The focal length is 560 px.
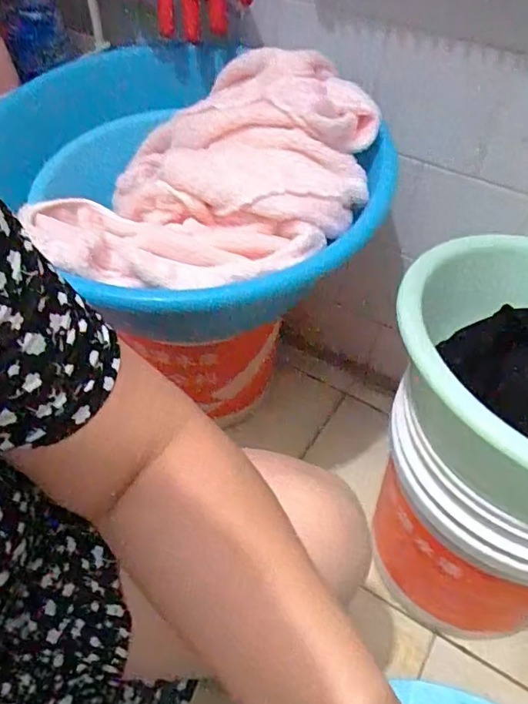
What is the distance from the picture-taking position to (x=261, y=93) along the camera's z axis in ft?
1.92

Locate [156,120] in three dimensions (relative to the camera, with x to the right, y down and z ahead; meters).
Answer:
(-0.134, -0.289, 0.696)

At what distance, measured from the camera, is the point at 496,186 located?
72.0 cm

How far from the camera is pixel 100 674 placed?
1.285 ft

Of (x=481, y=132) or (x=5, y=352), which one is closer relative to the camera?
(x=5, y=352)

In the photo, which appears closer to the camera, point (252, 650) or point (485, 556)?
point (252, 650)

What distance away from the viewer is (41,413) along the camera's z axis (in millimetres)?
276

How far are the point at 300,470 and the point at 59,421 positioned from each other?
0.18m

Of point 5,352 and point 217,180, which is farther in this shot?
point 217,180

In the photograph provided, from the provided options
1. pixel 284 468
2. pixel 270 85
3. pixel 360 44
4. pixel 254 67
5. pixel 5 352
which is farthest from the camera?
pixel 360 44

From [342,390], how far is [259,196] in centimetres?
60.2

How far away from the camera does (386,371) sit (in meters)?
1.00

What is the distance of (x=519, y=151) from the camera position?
26.83 inches

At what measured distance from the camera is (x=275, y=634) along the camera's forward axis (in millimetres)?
265

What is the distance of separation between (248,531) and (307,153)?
1.366 ft

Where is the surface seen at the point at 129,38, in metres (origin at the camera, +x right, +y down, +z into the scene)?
(-0.185, -0.430, 0.765)

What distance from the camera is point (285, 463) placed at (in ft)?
1.30

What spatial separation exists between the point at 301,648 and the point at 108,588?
157mm

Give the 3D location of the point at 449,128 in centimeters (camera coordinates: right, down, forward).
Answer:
(24.2, -29.2, 72.7)

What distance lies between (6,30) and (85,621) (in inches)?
27.51

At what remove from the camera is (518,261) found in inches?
23.93

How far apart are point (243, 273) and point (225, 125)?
0.661 feet

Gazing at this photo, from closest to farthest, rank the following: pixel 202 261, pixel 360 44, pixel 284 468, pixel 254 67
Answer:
pixel 284 468 → pixel 202 261 → pixel 254 67 → pixel 360 44
